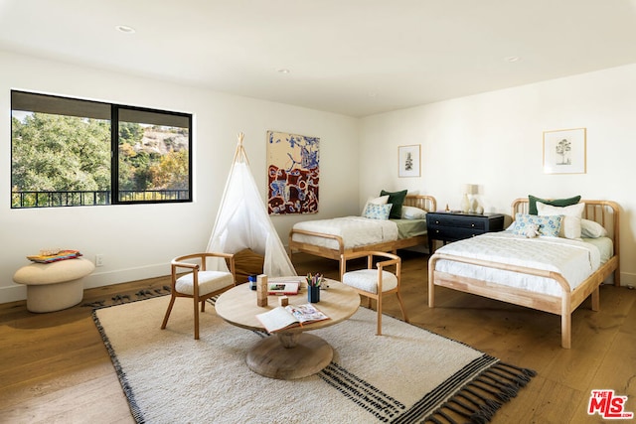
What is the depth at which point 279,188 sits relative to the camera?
5.89 meters

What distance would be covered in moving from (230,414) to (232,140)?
4.14 meters

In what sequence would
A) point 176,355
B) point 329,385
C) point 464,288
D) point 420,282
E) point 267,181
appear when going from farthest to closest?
point 267,181, point 420,282, point 464,288, point 176,355, point 329,385

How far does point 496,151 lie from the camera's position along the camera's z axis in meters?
5.15

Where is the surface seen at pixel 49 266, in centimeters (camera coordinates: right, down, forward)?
(-267, 54, 339)

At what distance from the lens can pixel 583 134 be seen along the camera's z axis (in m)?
4.34

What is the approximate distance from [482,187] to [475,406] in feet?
13.3

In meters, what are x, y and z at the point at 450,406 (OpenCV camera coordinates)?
(0.75, 1.11, 1.94)

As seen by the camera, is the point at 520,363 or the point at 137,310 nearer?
the point at 520,363

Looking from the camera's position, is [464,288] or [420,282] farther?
[420,282]

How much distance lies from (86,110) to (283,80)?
2.45 m

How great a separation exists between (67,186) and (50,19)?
199 centimetres

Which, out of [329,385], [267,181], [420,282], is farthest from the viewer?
[267,181]

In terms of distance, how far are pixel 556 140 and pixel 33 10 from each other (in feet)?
19.0

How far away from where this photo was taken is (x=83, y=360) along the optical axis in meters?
2.49

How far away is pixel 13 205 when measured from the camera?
12.3ft

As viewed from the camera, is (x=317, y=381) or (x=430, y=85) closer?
(x=317, y=381)

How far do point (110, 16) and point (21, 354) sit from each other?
9.02 feet

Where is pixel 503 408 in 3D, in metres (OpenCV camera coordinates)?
(1.05, 1.11, 1.93)

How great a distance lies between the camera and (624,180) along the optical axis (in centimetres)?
409

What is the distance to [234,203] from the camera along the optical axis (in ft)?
14.3

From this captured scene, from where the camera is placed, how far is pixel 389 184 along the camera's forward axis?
21.6 ft

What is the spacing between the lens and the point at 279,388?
2096 millimetres
